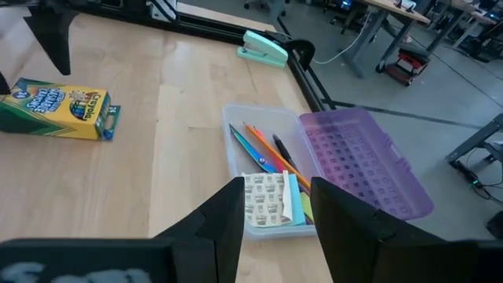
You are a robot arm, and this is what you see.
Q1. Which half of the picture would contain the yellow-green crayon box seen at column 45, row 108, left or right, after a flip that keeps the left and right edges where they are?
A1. left

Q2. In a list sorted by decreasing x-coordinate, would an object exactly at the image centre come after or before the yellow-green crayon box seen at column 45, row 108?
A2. before

